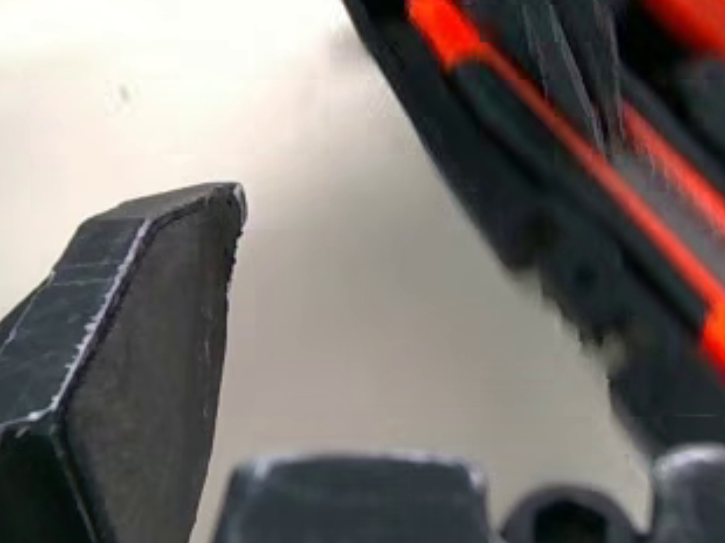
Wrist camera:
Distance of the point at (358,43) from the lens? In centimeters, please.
Close to 24.6cm.
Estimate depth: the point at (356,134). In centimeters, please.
Its depth is about 23.3cm.
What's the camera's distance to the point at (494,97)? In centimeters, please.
Looks like 20.8cm.
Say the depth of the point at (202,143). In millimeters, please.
It's about 239mm away.
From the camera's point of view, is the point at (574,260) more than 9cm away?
yes
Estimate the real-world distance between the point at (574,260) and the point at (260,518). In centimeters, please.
Best guess: 14.3cm.
